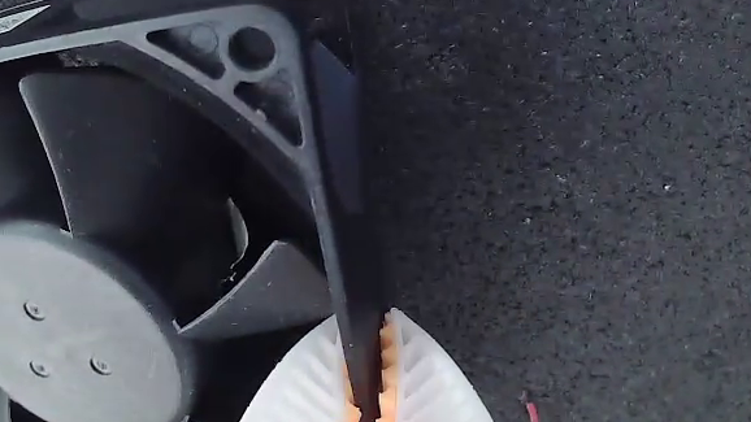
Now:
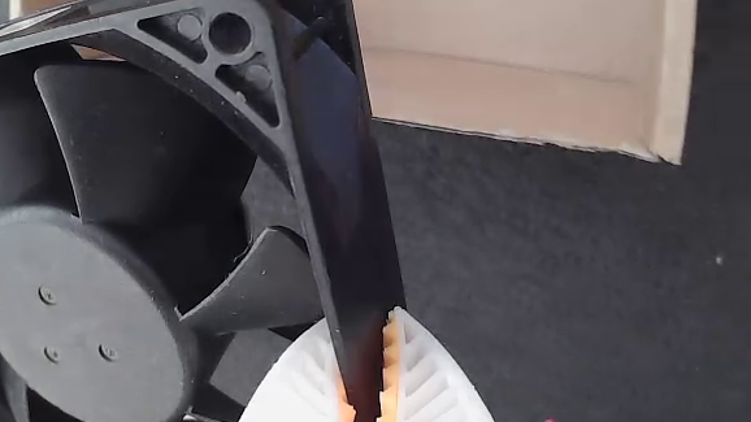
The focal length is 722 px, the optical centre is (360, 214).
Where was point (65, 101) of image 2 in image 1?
moved
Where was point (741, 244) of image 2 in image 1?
out of view
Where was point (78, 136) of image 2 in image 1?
moved
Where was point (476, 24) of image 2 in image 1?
out of view
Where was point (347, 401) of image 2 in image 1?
moved
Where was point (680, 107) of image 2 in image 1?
out of view
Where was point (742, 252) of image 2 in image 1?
out of view
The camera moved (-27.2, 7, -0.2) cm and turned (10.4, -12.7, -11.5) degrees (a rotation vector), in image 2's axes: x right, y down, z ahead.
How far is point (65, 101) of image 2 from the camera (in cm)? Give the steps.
Match in image 1: it moved, so can't triangulate
Estimated depth ≈ 11.5 cm
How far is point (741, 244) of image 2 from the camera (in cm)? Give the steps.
Match in image 1: out of view, so can't triangulate
Estimated depth ≈ 20.5 cm
